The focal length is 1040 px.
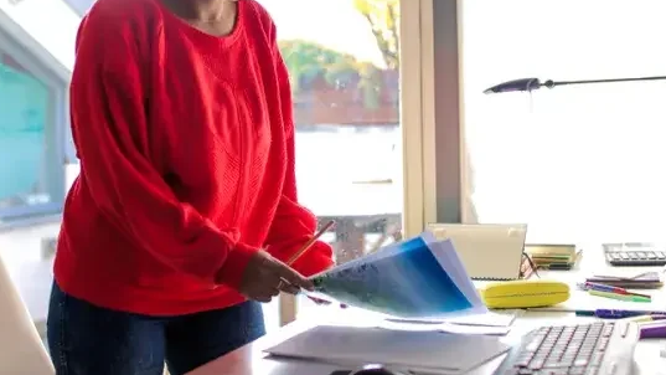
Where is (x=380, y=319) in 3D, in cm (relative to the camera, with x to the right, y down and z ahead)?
(8, 22, 178)

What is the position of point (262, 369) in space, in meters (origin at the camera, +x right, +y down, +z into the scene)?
(-0.10, 0.25, 1.43)

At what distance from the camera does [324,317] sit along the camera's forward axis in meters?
1.84

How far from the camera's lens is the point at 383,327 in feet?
5.58

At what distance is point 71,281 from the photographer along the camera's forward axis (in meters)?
1.65

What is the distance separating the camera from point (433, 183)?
113 inches

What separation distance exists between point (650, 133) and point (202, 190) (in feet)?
4.69

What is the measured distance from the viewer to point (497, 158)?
9.12 ft

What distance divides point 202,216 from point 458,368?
449 mm

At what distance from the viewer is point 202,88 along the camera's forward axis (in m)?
1.65

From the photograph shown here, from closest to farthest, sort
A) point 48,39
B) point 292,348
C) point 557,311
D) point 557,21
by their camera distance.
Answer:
point 292,348 → point 557,311 → point 557,21 → point 48,39

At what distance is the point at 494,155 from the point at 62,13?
1.75 m

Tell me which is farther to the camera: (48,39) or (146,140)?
(48,39)

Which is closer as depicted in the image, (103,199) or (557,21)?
(103,199)

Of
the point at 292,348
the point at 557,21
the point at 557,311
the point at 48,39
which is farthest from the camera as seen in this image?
the point at 48,39

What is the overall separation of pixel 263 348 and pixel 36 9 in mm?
2533

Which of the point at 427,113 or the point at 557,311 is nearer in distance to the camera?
the point at 557,311

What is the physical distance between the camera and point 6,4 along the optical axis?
12.2 feet

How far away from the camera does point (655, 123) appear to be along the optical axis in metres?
2.65

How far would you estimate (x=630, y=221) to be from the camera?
2.70 meters

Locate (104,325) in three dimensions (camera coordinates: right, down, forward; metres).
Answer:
(-0.36, 0.22, 1.63)

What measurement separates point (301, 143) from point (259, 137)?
1411 millimetres

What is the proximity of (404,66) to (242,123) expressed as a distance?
1.21 meters
